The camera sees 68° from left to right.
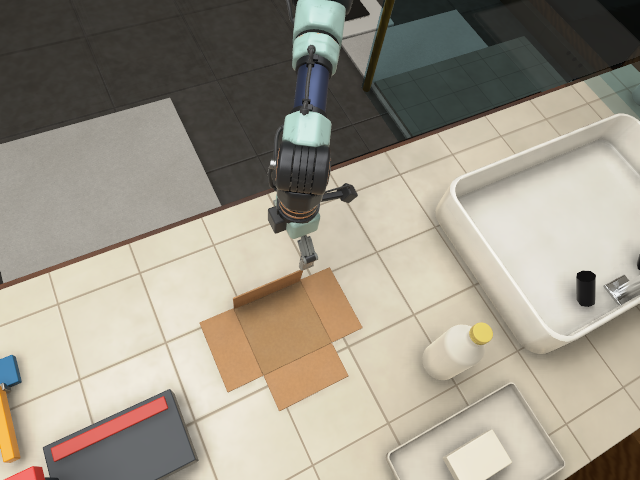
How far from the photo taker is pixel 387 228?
1.024 meters

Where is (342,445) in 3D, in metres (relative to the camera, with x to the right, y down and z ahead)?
(0.039, 0.353, 0.817)

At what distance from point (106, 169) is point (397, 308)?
5.170 feet

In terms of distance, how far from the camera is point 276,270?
951 mm

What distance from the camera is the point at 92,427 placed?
747 mm

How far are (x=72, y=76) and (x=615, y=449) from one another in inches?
102.37

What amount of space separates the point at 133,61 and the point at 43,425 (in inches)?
79.46

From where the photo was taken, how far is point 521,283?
3.250 feet

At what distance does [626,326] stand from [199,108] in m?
1.931

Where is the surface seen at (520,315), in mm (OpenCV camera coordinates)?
(379, 143, 899)

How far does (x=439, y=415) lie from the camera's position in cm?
85.8

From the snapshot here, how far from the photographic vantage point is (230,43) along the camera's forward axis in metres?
2.477

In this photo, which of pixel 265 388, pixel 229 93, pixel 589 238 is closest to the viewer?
pixel 265 388

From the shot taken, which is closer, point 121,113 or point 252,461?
point 252,461

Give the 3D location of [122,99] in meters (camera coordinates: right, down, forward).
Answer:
(-0.927, -0.659, 2.232)

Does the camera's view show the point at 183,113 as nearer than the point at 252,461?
No

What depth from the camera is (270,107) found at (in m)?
2.311

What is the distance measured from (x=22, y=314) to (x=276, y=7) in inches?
90.69

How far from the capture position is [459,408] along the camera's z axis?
868mm

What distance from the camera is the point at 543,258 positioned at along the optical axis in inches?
40.34

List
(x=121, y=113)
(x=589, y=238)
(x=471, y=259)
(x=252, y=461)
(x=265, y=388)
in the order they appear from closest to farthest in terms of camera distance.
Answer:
(x=252, y=461) → (x=265, y=388) → (x=471, y=259) → (x=589, y=238) → (x=121, y=113)

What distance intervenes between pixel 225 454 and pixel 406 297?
0.441 meters

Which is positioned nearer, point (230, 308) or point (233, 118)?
point (230, 308)
